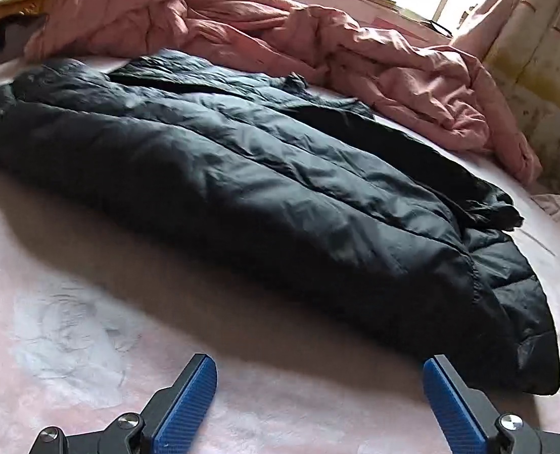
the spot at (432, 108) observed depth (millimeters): 633
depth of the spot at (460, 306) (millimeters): 134
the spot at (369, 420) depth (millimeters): 109
